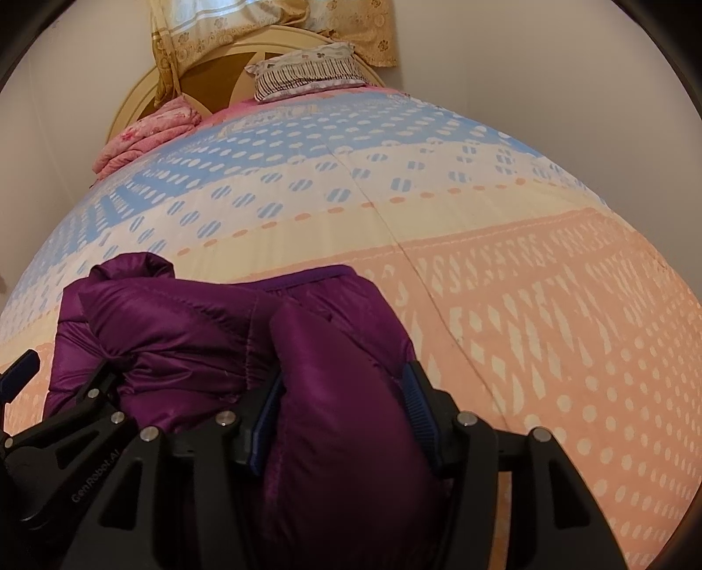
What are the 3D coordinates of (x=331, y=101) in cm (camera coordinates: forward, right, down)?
(71.4, -3.7, -65.1)

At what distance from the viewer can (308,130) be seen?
1.537ft

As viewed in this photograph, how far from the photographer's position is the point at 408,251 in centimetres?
19.8

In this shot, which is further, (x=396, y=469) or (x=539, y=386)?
(x=539, y=386)

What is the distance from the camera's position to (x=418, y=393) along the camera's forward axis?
0.086 metres

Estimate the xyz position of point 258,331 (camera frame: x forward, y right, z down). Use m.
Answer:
(0.108, -0.035, 0.013)

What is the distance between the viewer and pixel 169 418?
0.080 meters

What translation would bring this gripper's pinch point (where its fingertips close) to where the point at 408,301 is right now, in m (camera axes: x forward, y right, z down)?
(0.037, 0.040, -0.035)

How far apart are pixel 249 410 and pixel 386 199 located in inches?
9.11

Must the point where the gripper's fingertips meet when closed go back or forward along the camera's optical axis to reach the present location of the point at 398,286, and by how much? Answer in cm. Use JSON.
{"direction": "forward", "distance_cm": 4.6}

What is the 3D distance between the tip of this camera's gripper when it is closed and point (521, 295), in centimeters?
13.0

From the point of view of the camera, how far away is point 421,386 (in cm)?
8.9

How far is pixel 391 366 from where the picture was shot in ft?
0.344

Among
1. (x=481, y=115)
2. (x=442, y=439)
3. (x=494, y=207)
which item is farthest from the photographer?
(x=481, y=115)

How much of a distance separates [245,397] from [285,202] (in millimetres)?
232

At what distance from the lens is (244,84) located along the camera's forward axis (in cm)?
108.3

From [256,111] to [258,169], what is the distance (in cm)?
75.7

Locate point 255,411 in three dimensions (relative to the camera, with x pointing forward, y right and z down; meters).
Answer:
(0.077, -0.028, 0.035)

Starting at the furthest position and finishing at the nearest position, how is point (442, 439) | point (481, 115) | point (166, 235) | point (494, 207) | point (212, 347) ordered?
point (481, 115) → point (166, 235) → point (494, 207) → point (212, 347) → point (442, 439)

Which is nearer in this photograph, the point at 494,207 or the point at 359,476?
the point at 359,476

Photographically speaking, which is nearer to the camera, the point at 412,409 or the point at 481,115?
the point at 412,409

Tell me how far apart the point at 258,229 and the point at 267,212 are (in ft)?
0.099

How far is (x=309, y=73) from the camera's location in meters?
0.974

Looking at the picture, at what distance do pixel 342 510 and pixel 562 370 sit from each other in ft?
0.457

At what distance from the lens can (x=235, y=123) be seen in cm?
69.4

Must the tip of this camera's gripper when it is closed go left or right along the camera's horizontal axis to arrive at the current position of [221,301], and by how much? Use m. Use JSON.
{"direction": "left", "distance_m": 0.052}

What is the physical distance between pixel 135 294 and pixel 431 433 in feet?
0.415
